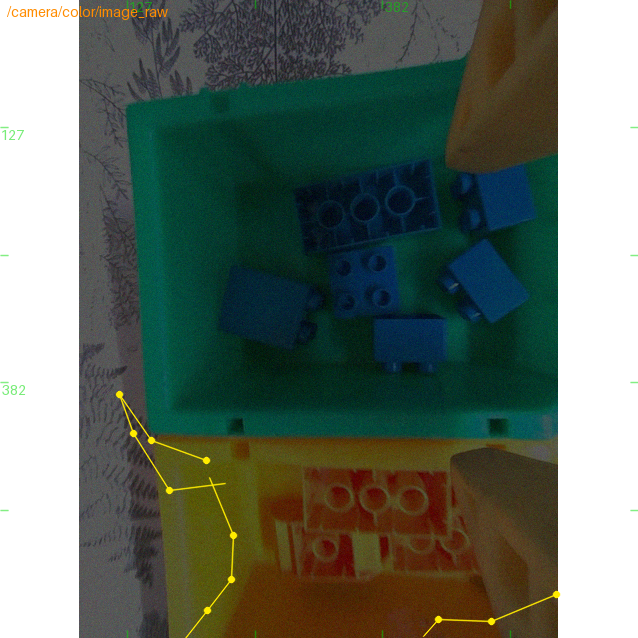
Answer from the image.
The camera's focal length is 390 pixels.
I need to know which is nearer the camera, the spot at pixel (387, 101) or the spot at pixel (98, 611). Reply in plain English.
The spot at pixel (387, 101) is nearer.
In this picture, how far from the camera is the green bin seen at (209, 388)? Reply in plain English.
Roughly 6.5 inches from the viewpoint.
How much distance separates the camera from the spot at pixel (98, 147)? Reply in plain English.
Close to 8.7 inches.
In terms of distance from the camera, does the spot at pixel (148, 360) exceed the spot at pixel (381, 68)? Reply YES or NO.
NO
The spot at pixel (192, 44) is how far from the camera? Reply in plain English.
That's 8.1 inches.
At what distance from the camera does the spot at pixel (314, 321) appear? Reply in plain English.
Roughly 8.2 inches.
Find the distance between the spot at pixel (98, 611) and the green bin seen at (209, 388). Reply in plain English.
approx 8.2 inches
